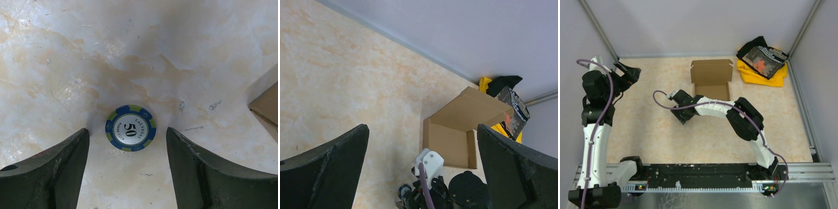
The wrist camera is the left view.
the poker chip at (130, 128) lateral displacement	0.1 in right
